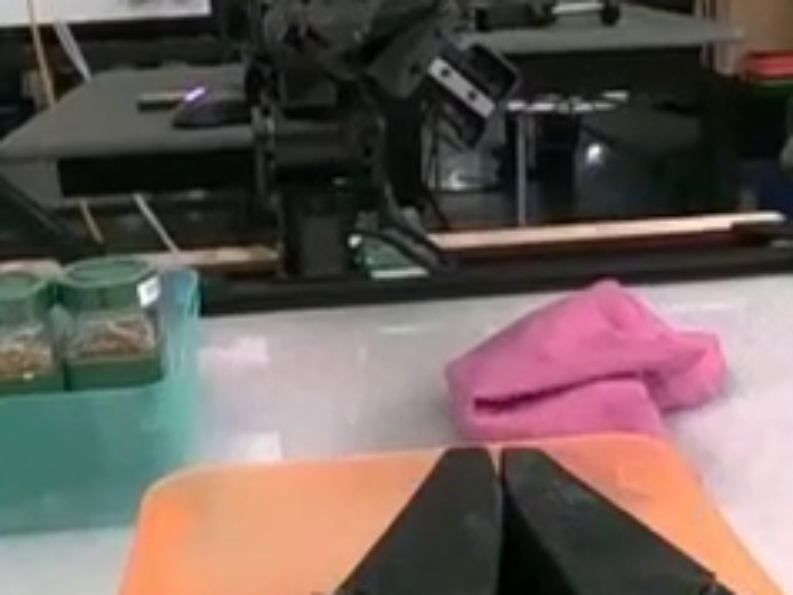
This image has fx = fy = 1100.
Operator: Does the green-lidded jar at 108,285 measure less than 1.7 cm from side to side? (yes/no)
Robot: No.
